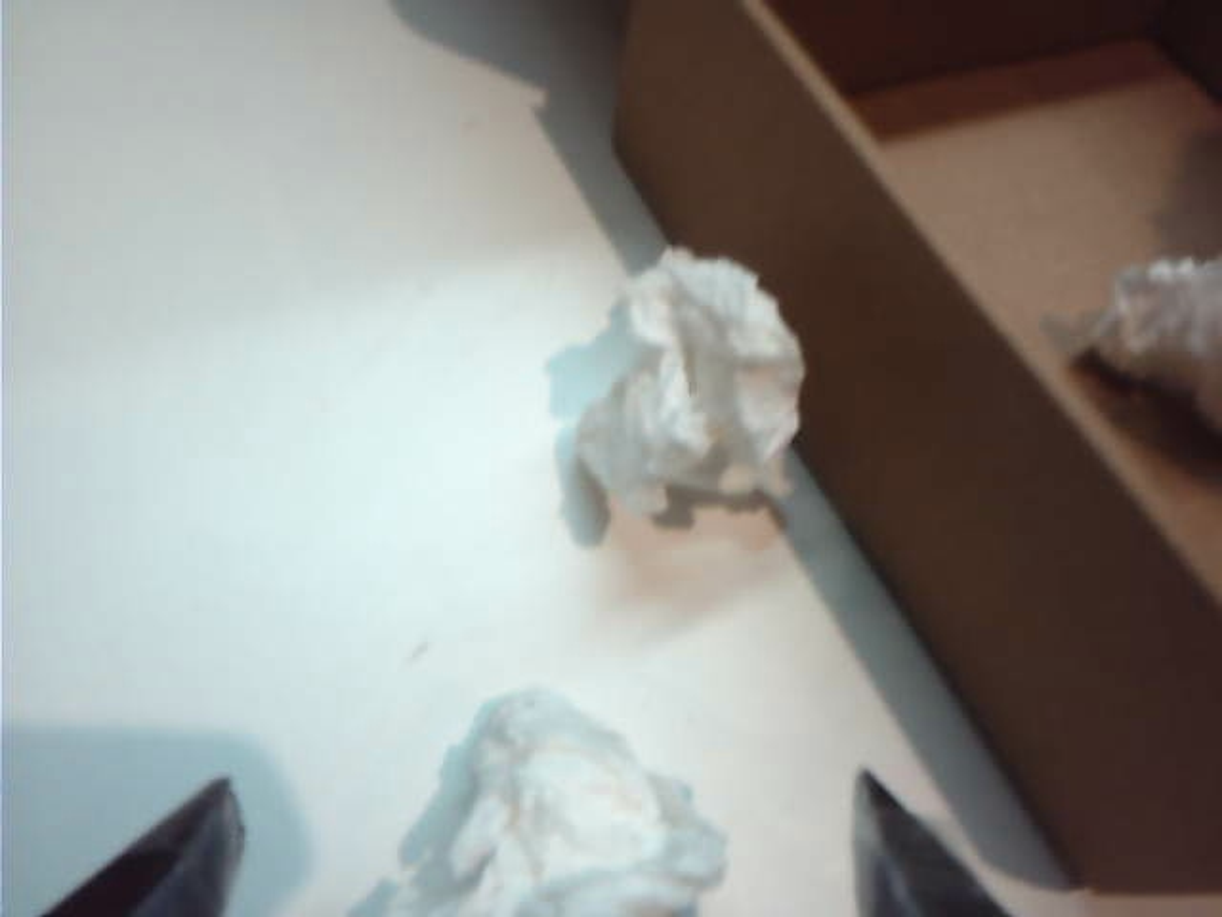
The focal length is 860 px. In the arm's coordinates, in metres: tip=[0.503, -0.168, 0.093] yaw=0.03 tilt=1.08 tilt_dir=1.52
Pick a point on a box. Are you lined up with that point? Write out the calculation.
Box: pixel (1032, 220)
Where the gripper would land if lowered straight down: (531, 835)
Offset right in the picture ≈ 0.119 m
Offset up in the picture ≈ 0.157 m
Picture right, in the arm's axes = (cos(yaw), sin(yaw)) = (cos(0.03), sin(0.03)) = (1.000, 0.030)
Picture up, in the arm's axes = (-sin(yaw), cos(yaw)) = (-0.030, 1.000)
Move = offset right · picture right + offset up · picture up = 0.119 · (1.000, 0.030) + 0.157 · (-0.030, 1.000) = (0.114, 0.161) m
Goal = tip + move = (0.503, -0.168) + (0.114, 0.161) = (0.617, -0.007) m
Distance to move = √(0.114² + 0.161²) = 0.197 m
Lined up (within 0.02 m)? 0.197 ≥ 0.02, so no
